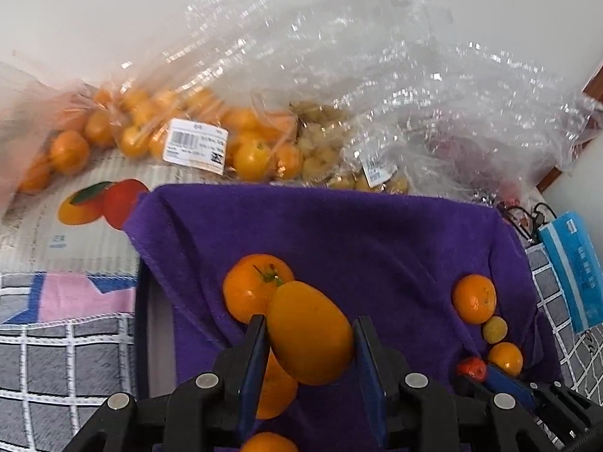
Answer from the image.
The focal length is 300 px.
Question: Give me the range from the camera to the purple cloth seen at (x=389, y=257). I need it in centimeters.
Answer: 23.6cm from the camera.

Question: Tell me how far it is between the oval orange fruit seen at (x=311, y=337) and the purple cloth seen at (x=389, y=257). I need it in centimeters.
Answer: About 14.8cm apart.

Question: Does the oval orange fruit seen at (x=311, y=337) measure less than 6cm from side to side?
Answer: Yes.

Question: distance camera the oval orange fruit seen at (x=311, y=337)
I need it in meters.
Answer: Its depth is about 0.104m.

